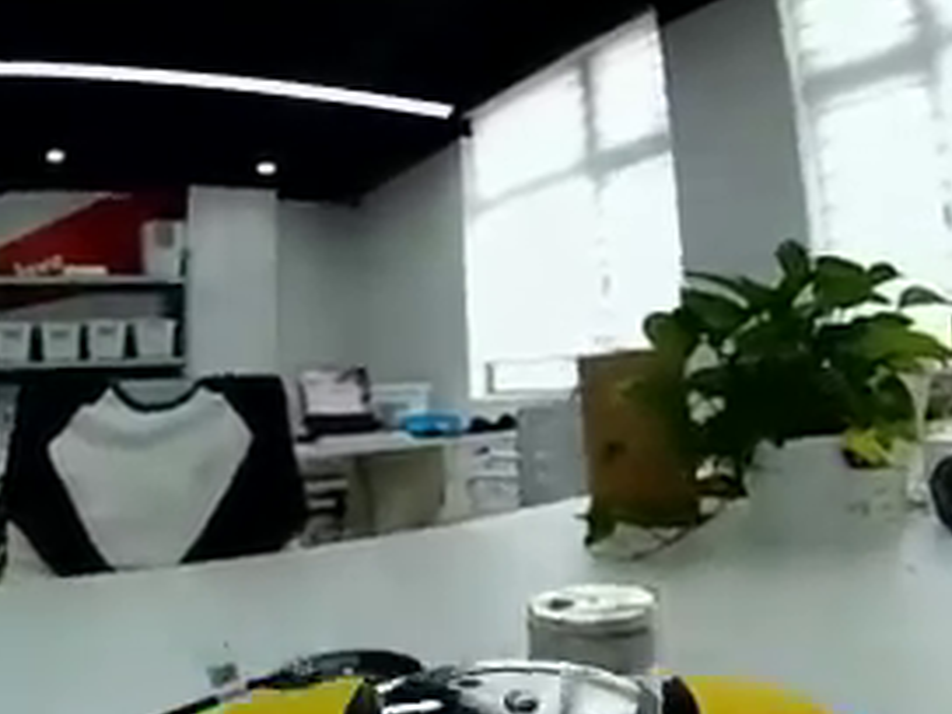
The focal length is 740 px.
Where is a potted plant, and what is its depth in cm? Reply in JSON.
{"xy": [789, 383], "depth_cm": 83.1}
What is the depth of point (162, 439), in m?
0.989
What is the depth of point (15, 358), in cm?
378.3
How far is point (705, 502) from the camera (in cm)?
113.6
